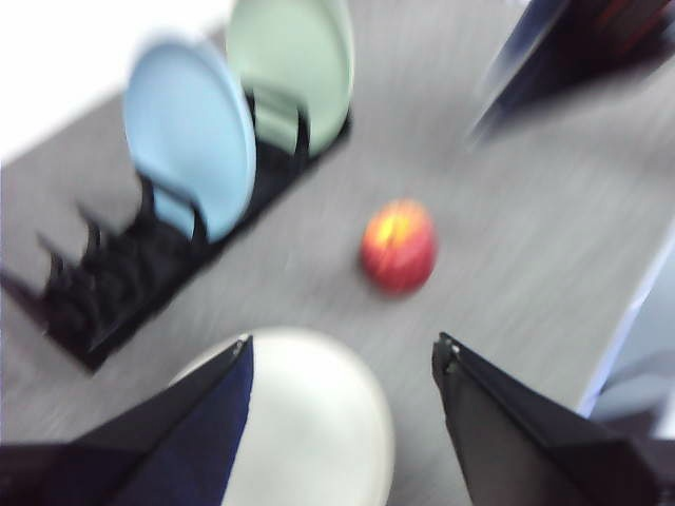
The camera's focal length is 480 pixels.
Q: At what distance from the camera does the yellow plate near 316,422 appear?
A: Depth: 40 cm.
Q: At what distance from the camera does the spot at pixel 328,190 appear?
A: Depth: 57 cm.
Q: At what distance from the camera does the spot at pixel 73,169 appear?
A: Depth: 67 cm.
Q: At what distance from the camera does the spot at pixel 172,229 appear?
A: Depth: 52 cm.
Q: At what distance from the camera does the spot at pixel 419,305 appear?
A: Depth: 46 cm.
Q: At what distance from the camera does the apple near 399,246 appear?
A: Depth: 42 cm.
